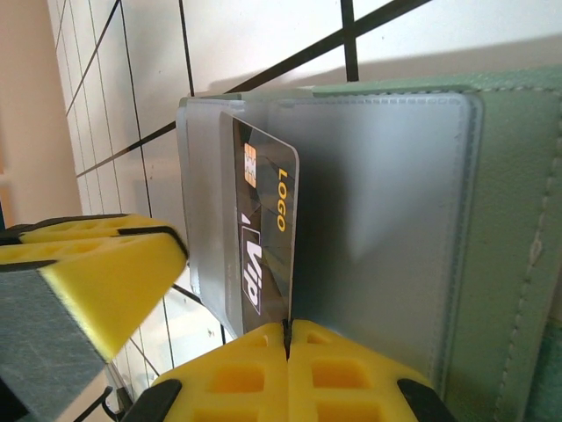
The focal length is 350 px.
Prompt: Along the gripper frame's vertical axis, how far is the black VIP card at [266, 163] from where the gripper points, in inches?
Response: up by 2 in

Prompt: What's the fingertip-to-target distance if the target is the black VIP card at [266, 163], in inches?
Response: 2 in

